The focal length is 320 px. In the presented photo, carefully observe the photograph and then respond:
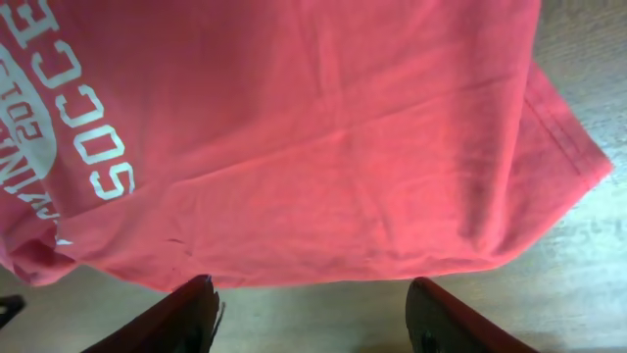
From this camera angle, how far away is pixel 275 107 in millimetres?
231

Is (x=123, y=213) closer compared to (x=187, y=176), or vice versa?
(x=187, y=176)

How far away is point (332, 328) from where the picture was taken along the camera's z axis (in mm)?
298

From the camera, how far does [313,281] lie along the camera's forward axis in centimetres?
28.3

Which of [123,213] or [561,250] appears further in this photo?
[123,213]

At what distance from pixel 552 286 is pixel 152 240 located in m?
0.343

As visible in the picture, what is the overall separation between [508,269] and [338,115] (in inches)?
6.53

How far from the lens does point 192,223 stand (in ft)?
0.966

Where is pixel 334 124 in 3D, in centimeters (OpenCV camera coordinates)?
(1.7, -3.6, 22.3)

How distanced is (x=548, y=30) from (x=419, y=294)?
0.173 meters

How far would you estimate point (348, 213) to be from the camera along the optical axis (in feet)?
0.810

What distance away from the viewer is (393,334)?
28.0cm

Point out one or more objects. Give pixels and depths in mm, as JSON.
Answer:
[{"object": "hem", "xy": [569, 134], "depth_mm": 186}]

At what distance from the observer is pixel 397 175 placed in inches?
8.82

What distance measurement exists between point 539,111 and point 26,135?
0.422 meters

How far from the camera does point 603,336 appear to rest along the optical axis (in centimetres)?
22.7

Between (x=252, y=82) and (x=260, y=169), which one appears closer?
(x=252, y=82)

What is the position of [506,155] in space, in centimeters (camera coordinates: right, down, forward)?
(12.4, -1.3, 19.9)
